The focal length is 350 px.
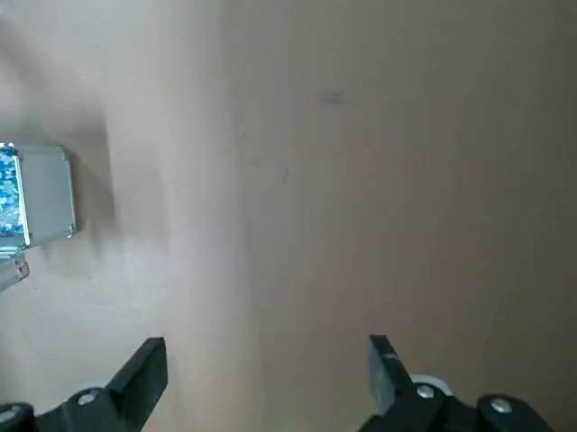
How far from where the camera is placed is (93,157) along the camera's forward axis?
2.029 feet

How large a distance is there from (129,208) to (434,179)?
21.11 inches

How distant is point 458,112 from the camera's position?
0.567m

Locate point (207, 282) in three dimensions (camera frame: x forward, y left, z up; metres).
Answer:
(0.639, 0.150, -0.118)

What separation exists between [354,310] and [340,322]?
0.035 metres

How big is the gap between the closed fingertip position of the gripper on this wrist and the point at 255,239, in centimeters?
46.8

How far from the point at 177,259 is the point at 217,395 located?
27.9cm

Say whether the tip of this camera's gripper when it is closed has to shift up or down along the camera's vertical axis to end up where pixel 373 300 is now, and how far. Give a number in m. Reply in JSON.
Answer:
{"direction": "down", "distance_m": 0.093}

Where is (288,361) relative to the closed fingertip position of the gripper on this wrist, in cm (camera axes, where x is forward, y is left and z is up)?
(49.6, -0.7, -21.5)

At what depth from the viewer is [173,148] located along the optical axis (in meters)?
0.606

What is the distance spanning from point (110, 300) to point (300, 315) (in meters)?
0.361

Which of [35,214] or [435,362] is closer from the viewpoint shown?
[35,214]

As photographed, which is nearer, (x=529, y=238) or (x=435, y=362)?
(x=529, y=238)

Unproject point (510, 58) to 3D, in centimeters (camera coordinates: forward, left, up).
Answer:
(54.9, -35.1, 25.4)

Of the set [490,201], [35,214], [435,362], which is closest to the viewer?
[35,214]

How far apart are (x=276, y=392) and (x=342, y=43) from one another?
2.084ft

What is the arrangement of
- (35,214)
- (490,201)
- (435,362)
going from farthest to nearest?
1. (435,362)
2. (490,201)
3. (35,214)

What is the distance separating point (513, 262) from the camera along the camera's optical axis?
0.597 m

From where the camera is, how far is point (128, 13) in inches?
22.70

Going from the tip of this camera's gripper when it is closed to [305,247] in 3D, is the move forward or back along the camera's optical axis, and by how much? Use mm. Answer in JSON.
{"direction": "forward", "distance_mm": 461}

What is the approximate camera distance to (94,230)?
639 millimetres

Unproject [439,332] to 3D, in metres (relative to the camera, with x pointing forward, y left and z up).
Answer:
(0.624, -0.269, -0.207)

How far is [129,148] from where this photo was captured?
611 millimetres

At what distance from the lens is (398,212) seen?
0.598 metres

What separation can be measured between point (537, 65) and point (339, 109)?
31.8cm

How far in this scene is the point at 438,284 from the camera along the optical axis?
2.007 feet
